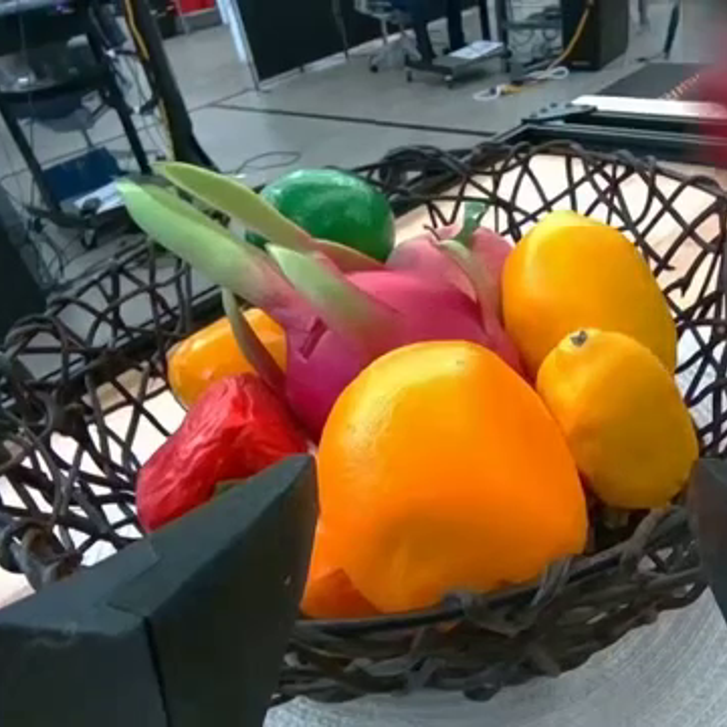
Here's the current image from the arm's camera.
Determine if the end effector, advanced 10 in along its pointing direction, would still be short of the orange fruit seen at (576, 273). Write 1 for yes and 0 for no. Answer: 0
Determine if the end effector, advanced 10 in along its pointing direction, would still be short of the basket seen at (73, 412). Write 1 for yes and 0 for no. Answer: 0
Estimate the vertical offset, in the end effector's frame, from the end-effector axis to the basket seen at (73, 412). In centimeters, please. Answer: The gripper's vertical error to the basket seen at (73, 412), expressed in its own frame, is 5.7 cm down.
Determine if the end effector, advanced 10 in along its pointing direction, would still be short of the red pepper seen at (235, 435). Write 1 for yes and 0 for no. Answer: 0
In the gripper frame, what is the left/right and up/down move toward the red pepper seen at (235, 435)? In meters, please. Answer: Move the gripper 0.089 m to the left and 0.050 m down.
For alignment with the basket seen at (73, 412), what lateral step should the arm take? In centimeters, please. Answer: That's 17.1 cm to the left.
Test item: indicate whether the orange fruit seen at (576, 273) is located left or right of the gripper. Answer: right
